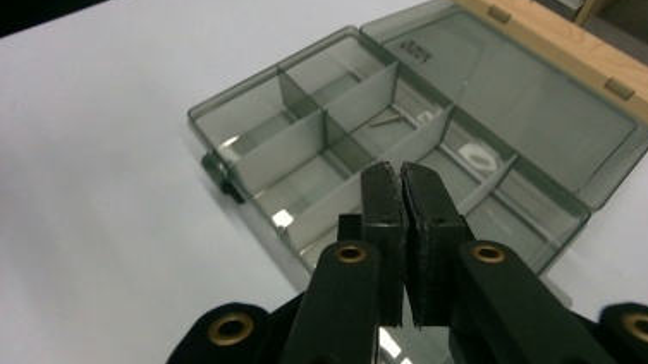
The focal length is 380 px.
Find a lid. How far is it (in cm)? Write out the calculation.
Pixel: (566, 114)
Opposite edges: (421, 6), (633, 164)
Apparent size = √((633 − 421)² + (164 − 6)²) = 264 px
Physical size ≈ 20.0 cm
Distance from the camera = focal length × physical size ÷ apparent size = 380 × 20.0 ÷ 264 = 28.8 cm
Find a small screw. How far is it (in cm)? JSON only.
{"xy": [392, 117], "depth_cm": 27.3}
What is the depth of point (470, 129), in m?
0.229
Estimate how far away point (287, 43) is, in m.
0.313
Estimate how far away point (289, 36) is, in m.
0.318
